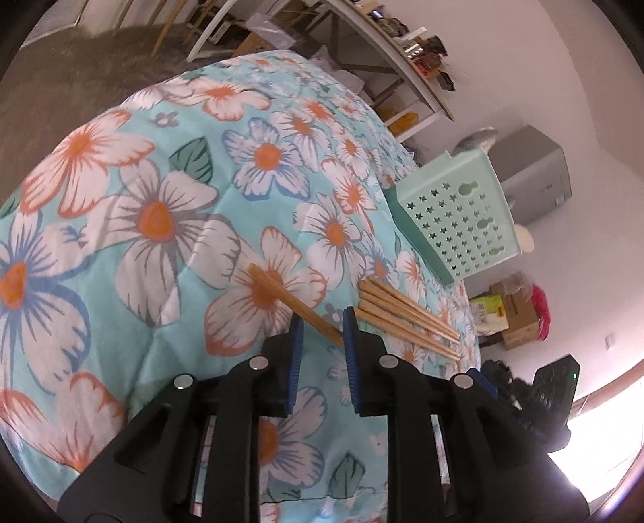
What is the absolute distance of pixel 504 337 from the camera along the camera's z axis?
1316 millimetres

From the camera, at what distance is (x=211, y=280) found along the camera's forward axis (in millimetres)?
91

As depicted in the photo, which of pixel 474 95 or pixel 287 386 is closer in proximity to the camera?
pixel 287 386

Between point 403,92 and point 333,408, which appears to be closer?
point 333,408

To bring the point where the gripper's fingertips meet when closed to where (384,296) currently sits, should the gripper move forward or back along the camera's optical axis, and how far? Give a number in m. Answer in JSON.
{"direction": "forward", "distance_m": 0.054}

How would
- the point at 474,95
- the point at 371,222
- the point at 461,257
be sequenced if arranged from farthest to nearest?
the point at 474,95
the point at 461,257
the point at 371,222

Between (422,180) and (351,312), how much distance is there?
0.212 m

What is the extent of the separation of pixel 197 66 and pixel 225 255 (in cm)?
142.1

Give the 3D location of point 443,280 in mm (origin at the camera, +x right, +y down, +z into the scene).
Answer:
(184, 37, 350)

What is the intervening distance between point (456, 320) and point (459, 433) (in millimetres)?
332

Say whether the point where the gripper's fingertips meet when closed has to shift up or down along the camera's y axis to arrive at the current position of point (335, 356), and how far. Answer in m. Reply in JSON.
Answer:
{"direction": "down", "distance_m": 0.019}

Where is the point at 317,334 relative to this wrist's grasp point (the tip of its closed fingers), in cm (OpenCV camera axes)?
(-0.3, 0.5, -0.8)

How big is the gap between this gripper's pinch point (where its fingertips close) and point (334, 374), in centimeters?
3.0

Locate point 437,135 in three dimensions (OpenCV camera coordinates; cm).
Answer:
(109.4, -115.8, 199.3)

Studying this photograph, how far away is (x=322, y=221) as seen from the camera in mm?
160

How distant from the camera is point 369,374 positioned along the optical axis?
3.01 inches

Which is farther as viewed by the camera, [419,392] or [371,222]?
[371,222]

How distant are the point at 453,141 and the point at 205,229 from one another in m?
2.563

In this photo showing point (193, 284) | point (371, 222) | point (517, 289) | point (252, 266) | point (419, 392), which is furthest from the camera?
point (517, 289)

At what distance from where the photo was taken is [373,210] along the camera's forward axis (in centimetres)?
22.8

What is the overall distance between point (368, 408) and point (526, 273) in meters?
2.399

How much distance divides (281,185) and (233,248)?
0.059 m

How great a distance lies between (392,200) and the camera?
28.5 cm

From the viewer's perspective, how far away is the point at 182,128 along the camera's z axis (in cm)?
10.5

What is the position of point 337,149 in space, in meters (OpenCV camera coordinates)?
(0.013, -0.099, 0.215)

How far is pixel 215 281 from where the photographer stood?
0.093 m

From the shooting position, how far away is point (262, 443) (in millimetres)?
78
